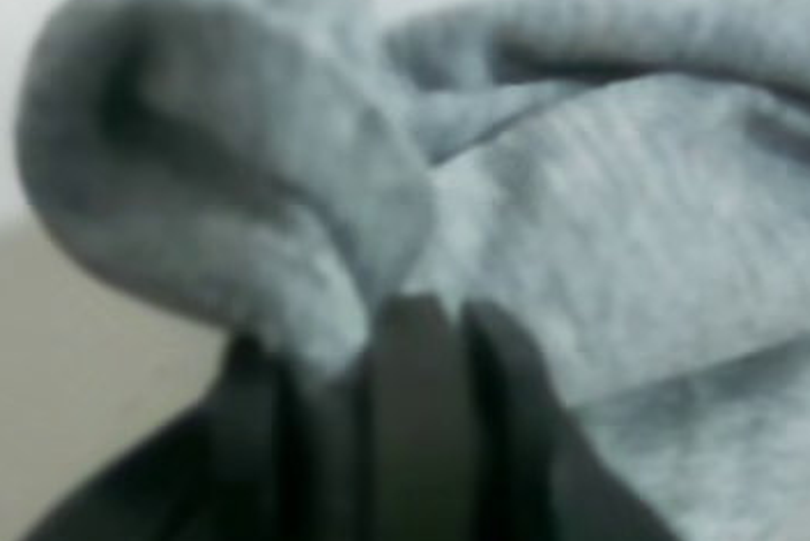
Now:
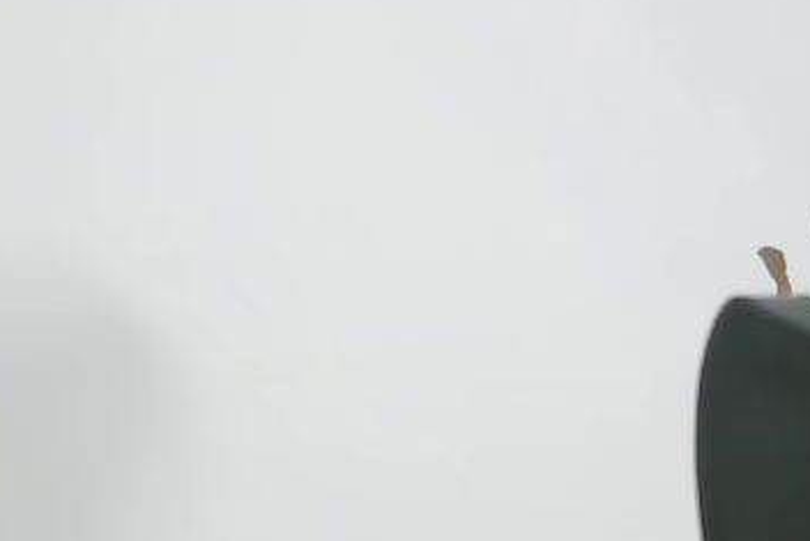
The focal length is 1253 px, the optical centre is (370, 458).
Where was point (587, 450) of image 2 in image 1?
hidden
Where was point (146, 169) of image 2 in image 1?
out of view
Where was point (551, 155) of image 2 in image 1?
out of view
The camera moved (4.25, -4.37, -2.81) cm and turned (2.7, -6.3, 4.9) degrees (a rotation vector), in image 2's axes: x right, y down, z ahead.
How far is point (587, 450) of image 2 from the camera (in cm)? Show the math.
Same point in image 1: hidden, so can't triangulate
Depth by eye ≈ 22.0 cm
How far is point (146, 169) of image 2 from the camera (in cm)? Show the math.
Same point in image 1: out of view, so can't triangulate
Depth by eye ≈ 23.4 cm
